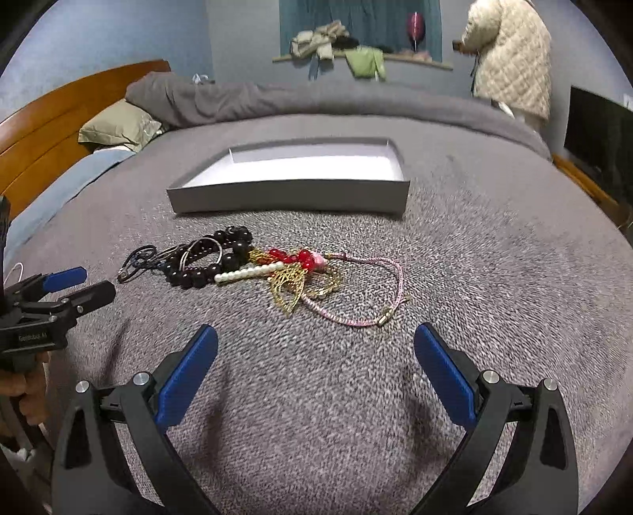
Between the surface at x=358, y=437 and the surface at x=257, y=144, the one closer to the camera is the surface at x=358, y=437.
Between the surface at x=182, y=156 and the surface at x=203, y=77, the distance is 177.0 centimeters.
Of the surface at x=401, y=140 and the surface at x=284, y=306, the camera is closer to the surface at x=284, y=306.
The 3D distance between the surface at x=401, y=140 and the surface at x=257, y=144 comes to 30.2 centimeters.
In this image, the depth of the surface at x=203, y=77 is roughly 152.7 centimeters.
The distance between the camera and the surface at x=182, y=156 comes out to 53.2 centimeters.
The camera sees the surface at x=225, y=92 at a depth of 79.1 centimeters.
